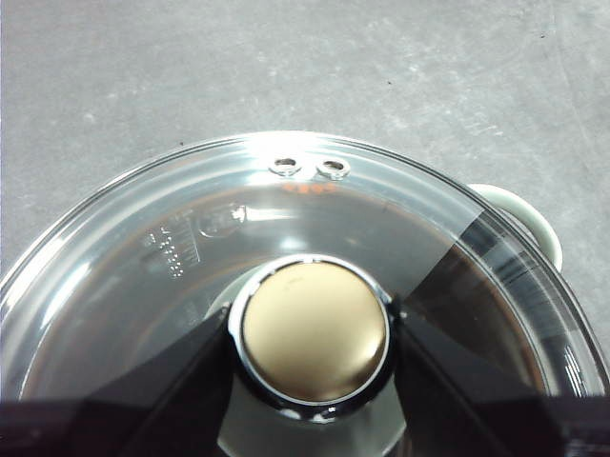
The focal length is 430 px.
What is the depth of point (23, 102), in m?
0.40
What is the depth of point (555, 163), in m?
0.42
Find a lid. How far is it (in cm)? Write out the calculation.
Pixel: (130, 271)
Edge pixels: (15, 267), (552, 267)
Size in pixels = 552 - 15 = 537 px
True size: about 20.9 cm
Distance from the camera = focal length * true size / size in pixels = 430 * 20.9 / 537 = 16.7 cm
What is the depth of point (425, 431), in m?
0.10
